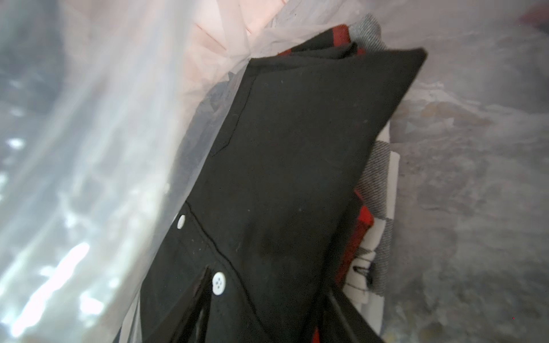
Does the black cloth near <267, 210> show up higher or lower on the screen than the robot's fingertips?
higher
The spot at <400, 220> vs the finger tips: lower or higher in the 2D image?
higher
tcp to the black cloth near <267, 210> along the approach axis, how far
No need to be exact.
0.03 m
